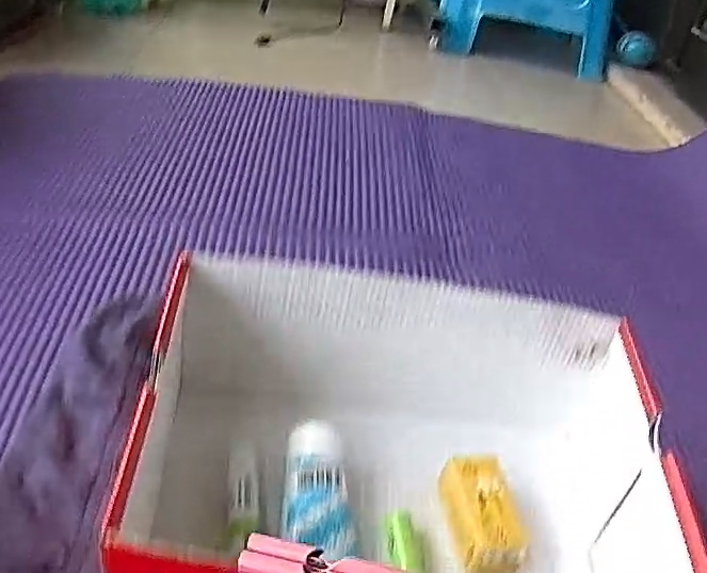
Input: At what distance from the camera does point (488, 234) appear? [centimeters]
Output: about 83.3 cm
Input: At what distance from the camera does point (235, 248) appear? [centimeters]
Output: about 72.1 cm
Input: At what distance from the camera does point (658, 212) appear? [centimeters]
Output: about 97.7 cm
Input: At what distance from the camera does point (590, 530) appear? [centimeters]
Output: about 47.3 cm
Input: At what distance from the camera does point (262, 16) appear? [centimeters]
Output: about 149.0 cm
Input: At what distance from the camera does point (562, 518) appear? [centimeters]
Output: about 48.5 cm
